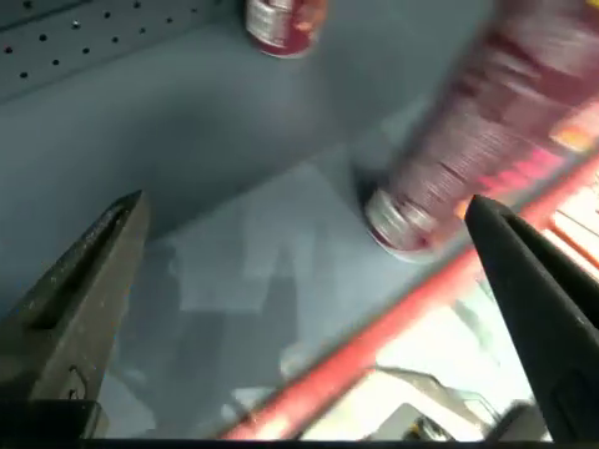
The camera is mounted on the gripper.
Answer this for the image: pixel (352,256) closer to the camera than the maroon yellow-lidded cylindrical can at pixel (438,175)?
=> no
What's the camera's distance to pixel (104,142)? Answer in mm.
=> The camera is 289 millimetres from pixel (104,142).
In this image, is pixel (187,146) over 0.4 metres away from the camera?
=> no
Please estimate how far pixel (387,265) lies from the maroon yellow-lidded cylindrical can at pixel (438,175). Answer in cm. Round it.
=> About 9 centimetres.
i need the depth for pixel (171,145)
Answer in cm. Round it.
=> That's 30 centimetres.
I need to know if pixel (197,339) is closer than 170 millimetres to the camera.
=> no
